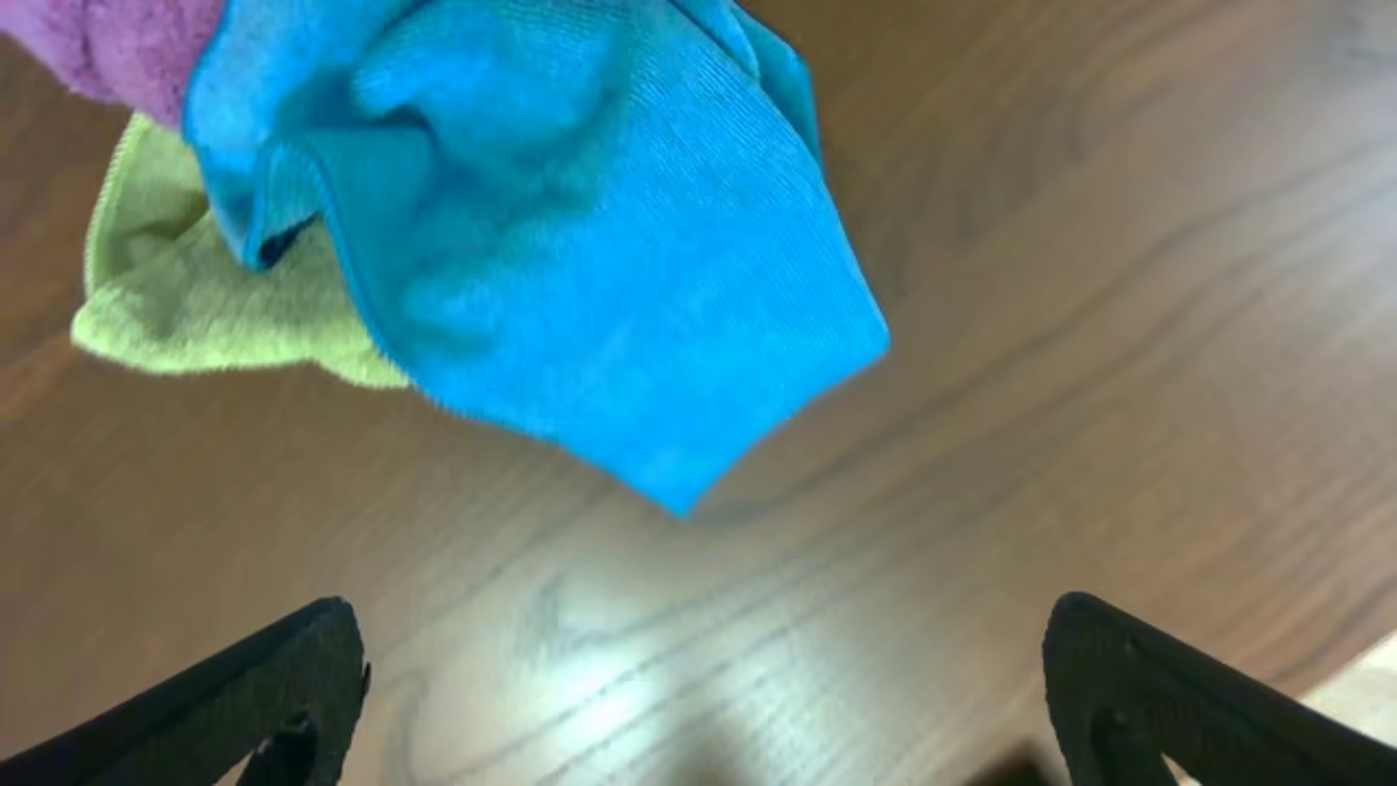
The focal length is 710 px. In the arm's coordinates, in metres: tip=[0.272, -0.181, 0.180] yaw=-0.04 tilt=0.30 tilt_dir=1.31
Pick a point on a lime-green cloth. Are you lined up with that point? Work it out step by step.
Lime-green cloth: pixel (182, 315)
Spot straight below the gripper: (663, 428)
Gap right in the image ≈ -0.150 m
Gap up in the image ≈ 0.040 m
Image right, in the arm's axes = (cos(yaw), sin(yaw)) = (cos(-0.04), sin(-0.04)) = (0.999, -0.040)
Image up, in the arm's axes = (-sin(yaw), cos(yaw)) = (0.040, 0.999)
Move = gap right × image right + gap up × image up = -0.150 × (0.999, -0.040) + 0.040 × (0.040, 0.999) = (-0.148, 0.046) m
Target = tip + move = (0.272, -0.181) + (-0.148, 0.046) = (0.124, -0.135) m
Length of the move = √((-0.148)² + 0.046²) = 0.155 m
Lined up (within 0.02 m)? 0.155 ≥ 0.02, so no
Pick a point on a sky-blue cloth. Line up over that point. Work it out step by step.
Sky-blue cloth: pixel (546, 153)
Spot straight below the gripper: (663, 428)
Gap right in the image ≈ -0.035 m
Gap up in the image ≈ 0.088 m
Image right, in the arm's axes = (cos(yaw), sin(yaw)) = (cos(-0.04), sin(-0.04)) = (0.999, -0.040)
Image up, in the arm's axes = (-sin(yaw), cos(yaw)) = (0.040, 0.999)
Move = gap right × image right + gap up × image up = -0.035 × (0.999, -0.040) + 0.088 × (0.040, 0.999) = (-0.031, 0.089) m
Target = tip + move = (0.272, -0.181) + (-0.031, 0.089) = (0.241, -0.092) m
Length of the move = √((-0.031)² + 0.089²) = 0.094 m
Already lined up (within 0.02 m)? 0.094 ≥ 0.02, so no
